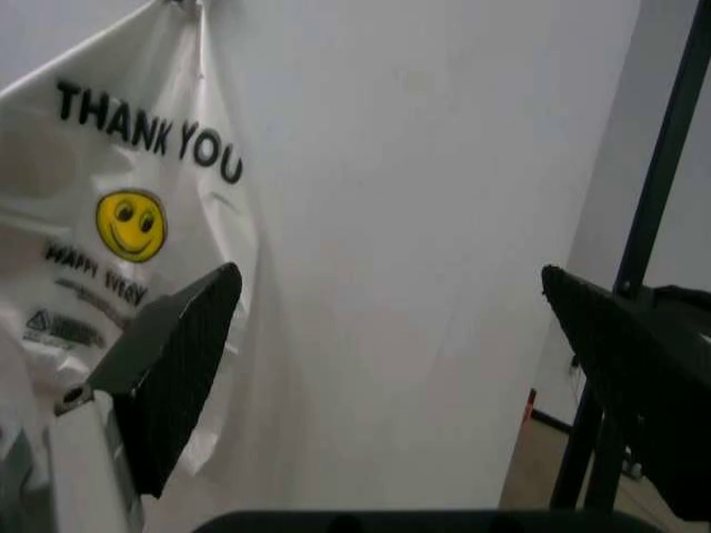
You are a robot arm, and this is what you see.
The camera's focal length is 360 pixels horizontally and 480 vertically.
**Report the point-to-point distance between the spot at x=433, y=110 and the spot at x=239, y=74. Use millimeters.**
I'd say 234 mm.

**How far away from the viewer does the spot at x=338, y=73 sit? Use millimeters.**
The spot at x=338, y=73 sits about 427 mm away.

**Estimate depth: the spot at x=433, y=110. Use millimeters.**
The camera is 430 mm from the spot at x=433, y=110.

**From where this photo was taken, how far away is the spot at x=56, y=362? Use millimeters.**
421 mm or so.

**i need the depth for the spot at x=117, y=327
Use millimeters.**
400 mm, roughly.

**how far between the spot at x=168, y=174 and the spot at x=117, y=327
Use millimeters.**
Somewhere around 140 mm.

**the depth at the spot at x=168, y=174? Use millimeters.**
About 400 mm.

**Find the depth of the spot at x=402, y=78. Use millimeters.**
Roughly 429 mm.

